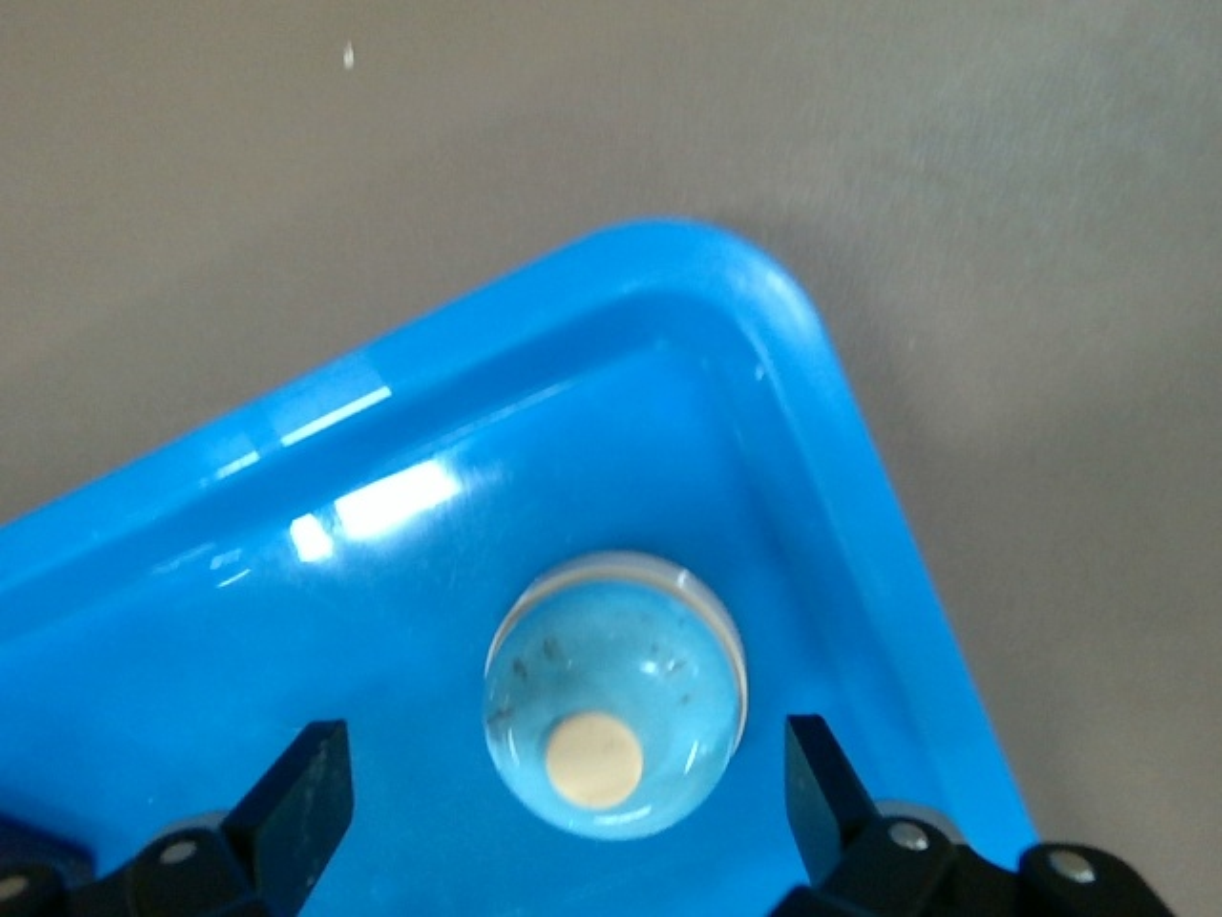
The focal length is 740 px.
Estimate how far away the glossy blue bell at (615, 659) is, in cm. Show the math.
True span ≈ 6.3 cm
Edges: (615, 553), (615, 839)
Span in the image = 839 − 553 = 286 px
Distance = focal length × true span / span in the image = 740 × 6.3 / 286 = 16.3 cm
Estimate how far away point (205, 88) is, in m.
0.188
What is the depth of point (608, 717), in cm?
15.0
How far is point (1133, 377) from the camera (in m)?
0.168
